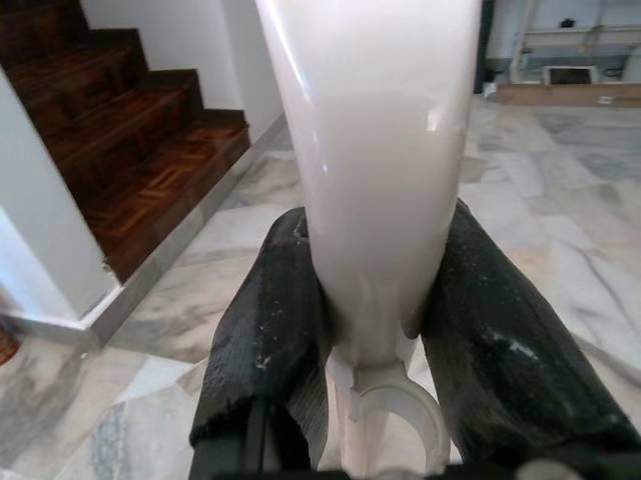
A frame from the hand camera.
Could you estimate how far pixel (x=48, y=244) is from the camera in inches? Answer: 35.8 inches
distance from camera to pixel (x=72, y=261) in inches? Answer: 38.3 inches
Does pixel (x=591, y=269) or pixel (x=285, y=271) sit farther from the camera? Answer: Pixel (x=591, y=269)
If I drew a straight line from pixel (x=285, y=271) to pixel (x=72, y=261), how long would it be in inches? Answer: 42.9 inches
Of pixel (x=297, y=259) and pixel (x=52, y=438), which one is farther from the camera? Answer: Pixel (x=52, y=438)
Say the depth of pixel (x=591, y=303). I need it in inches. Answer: 40.3 inches
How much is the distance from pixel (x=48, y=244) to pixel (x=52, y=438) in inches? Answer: 16.8 inches
